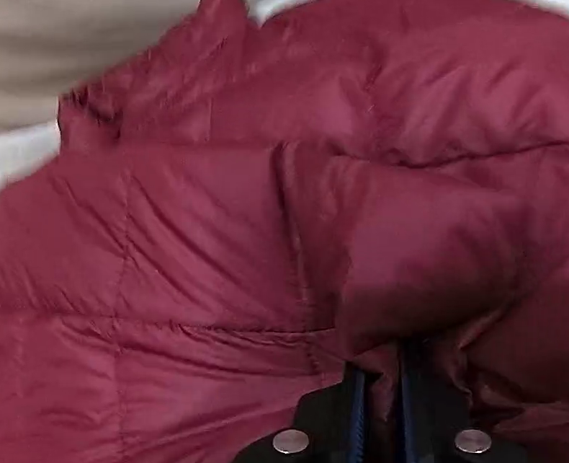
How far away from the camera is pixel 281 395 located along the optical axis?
0.460 feet

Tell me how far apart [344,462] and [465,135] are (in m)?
0.112

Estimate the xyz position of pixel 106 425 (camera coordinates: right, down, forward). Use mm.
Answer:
(-75, 75, 158)

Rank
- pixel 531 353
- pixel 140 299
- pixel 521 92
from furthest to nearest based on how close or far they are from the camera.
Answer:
pixel 140 299
pixel 521 92
pixel 531 353

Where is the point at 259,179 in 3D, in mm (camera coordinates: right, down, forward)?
(-9, -18, 157)

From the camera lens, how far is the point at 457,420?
0.248 ft

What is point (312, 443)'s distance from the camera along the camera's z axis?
0.246 ft

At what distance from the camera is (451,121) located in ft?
0.465

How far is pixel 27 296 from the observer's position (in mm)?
192

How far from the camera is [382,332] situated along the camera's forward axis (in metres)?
0.109

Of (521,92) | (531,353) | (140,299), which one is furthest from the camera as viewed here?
(140,299)

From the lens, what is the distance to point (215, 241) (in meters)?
0.160

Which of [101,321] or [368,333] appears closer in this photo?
[368,333]

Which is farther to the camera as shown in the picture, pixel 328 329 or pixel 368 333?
pixel 328 329

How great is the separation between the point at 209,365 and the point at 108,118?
0.563 feet

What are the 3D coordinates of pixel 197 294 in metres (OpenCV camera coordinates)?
(-0.032, 0.022, 0.160)

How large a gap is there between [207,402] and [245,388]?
0.016 m

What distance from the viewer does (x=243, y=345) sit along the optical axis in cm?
15.1

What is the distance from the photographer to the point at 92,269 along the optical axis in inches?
7.06

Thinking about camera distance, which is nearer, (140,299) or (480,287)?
(480,287)

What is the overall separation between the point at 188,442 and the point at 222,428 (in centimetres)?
1.5

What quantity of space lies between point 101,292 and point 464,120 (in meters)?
0.155
